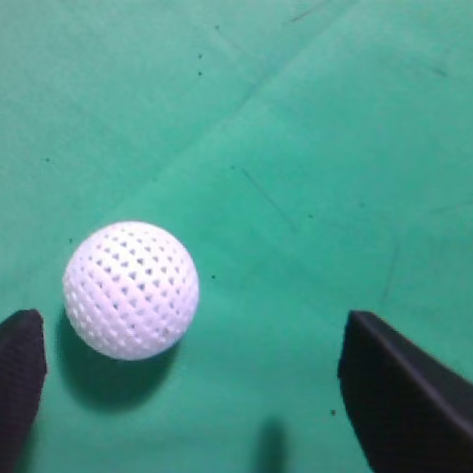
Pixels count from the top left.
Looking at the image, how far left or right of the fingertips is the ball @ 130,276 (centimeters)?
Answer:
Close to 1.7 cm to the left.
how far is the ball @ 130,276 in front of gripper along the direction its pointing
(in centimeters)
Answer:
Something like 1.0 cm.
